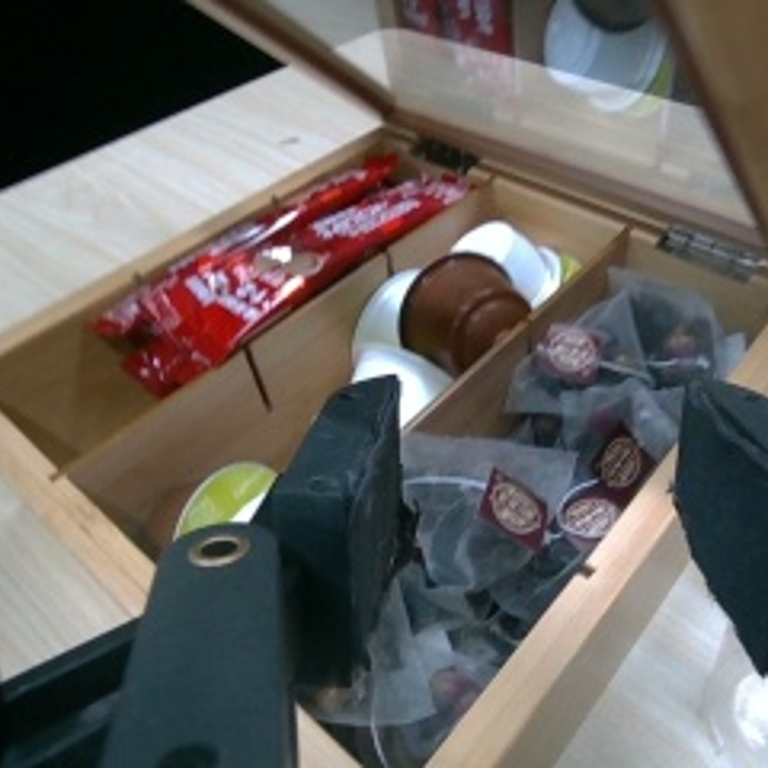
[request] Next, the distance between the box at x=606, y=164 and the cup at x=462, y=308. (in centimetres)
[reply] 8.7 cm.
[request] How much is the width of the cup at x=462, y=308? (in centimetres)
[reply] 4.5 cm.
